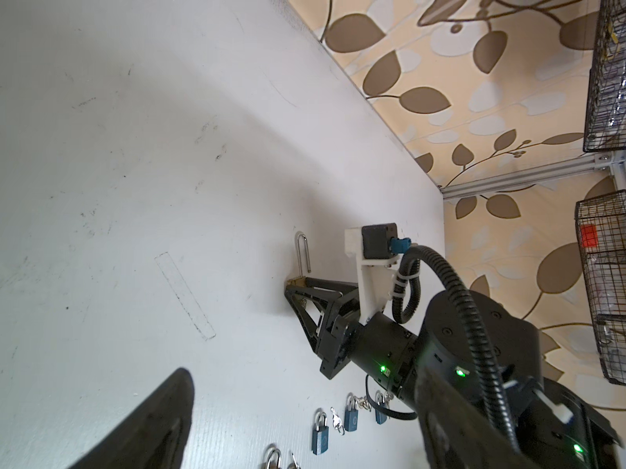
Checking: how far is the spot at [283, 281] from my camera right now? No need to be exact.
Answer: 33 cm
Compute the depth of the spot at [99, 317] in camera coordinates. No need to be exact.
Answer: 19 cm
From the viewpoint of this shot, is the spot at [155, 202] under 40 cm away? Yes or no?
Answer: Yes
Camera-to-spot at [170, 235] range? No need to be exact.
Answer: 23 cm
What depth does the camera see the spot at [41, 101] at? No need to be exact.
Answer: 18 cm
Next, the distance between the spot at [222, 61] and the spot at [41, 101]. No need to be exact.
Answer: 18 cm
